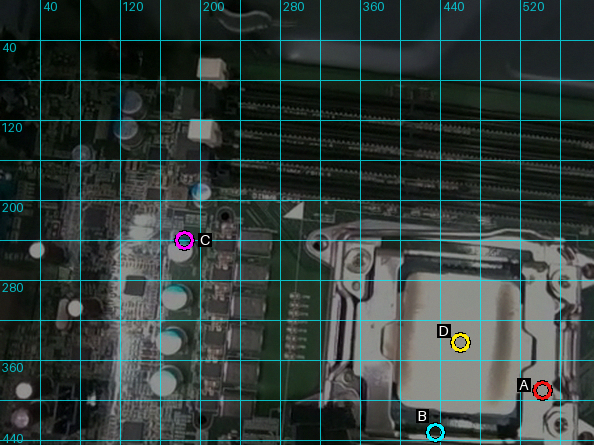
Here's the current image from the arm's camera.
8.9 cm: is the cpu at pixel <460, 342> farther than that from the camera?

Yes.

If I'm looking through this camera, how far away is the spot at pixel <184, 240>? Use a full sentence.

The estimated depth of the spot at pixel <184, 240> from the camera is 16.6 cm.

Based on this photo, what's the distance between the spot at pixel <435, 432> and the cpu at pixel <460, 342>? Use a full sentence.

The distance of the spot at pixel <435, 432> from the cpu at pixel <460, 342> is about 3.1 cm.

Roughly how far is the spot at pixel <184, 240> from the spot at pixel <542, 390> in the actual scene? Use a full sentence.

The straight-line distance between the spot at pixel <184, 240> and the spot at pixel <542, 390> is 12.6 cm.

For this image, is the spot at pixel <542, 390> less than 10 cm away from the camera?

No.

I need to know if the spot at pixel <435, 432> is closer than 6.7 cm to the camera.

No.

